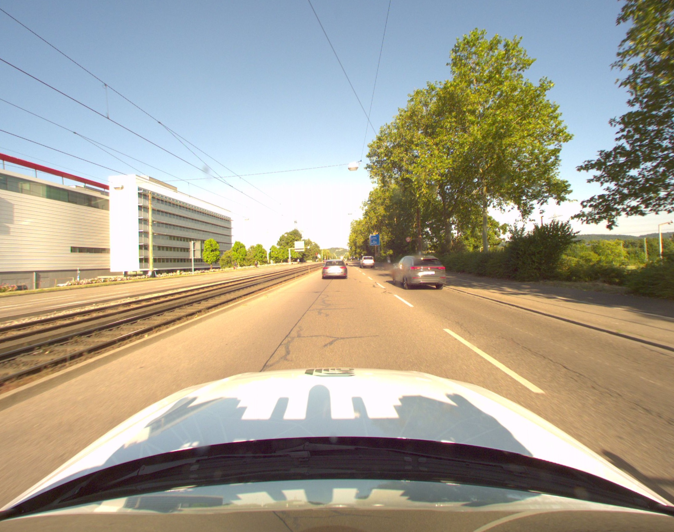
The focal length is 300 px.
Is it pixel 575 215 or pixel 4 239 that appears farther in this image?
pixel 4 239

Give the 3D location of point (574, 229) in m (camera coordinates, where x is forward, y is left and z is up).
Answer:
(15.28, -11.72, 1.81)

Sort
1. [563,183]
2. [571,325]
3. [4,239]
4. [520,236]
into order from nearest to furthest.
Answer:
[571,325] < [520,236] < [563,183] < [4,239]

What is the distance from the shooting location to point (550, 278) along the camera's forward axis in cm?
1604

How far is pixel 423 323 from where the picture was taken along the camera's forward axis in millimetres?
7129

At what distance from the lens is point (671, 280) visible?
9.05 m

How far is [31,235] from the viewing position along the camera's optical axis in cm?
6535

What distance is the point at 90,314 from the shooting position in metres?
10.9

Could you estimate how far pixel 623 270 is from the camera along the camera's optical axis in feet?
44.8

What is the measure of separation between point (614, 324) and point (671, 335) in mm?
961

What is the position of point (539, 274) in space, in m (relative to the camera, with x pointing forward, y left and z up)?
(15.86, -10.35, -0.41)

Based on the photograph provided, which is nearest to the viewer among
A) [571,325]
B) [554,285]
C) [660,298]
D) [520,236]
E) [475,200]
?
[571,325]

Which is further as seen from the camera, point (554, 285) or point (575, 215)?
point (554, 285)

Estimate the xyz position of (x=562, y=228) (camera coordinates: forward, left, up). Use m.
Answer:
(15.20, -11.09, 1.84)

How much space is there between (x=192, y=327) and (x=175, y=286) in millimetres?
18575

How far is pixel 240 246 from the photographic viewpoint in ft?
245

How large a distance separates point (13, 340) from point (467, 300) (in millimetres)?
13200

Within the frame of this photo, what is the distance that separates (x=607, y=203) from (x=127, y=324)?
16273 millimetres

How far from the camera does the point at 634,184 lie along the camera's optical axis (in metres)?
10.2

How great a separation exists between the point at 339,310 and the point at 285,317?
5.53 feet

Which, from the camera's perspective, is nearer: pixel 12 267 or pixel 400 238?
pixel 400 238

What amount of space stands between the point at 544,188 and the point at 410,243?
2437 cm

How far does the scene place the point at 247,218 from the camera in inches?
1831
